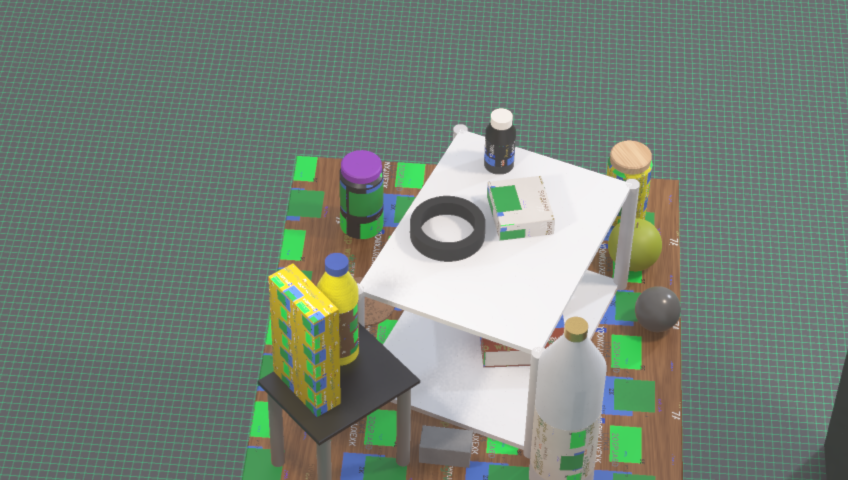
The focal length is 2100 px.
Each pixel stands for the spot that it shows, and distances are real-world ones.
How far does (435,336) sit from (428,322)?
2.9 cm

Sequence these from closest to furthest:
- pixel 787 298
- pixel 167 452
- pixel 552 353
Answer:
pixel 552 353 < pixel 167 452 < pixel 787 298

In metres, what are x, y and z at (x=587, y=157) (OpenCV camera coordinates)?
(0.330, -0.167, 4.236)

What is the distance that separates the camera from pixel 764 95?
172.25 inches

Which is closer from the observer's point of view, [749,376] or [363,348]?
[363,348]

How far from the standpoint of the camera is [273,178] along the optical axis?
13.713 feet

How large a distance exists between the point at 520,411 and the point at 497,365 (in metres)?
0.088

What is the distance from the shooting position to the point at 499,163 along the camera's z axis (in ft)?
9.711

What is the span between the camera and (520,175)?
2976mm

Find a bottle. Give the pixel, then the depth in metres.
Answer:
[500, 143], 2.932 metres

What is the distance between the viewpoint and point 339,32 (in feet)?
14.742

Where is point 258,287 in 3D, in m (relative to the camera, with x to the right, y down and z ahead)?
(-0.314, 0.090, 3.974)

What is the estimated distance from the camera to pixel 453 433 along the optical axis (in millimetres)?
2873

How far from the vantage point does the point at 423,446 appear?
2857 mm

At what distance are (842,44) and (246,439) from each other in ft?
5.352

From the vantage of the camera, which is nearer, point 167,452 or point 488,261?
point 488,261

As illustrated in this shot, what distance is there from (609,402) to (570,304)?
0.605 feet

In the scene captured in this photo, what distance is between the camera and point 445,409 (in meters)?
2.936
